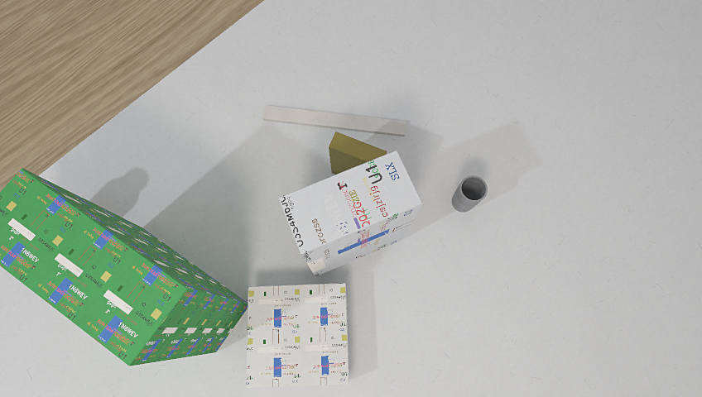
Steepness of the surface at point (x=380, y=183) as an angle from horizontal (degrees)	0
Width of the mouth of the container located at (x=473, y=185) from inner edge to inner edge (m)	0.029
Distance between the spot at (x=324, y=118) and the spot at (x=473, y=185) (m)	0.220
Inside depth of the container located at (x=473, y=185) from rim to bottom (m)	0.050
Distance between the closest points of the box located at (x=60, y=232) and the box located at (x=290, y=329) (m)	0.006
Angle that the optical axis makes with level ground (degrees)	74
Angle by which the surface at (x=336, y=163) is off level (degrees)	90
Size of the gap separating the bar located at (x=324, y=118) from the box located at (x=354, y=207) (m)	0.095
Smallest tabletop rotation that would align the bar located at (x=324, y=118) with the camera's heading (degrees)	83
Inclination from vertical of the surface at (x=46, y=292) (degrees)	90
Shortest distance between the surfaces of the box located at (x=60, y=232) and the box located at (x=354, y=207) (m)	0.087
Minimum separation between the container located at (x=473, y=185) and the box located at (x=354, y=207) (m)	0.078
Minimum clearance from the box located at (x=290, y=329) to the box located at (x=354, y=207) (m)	0.013
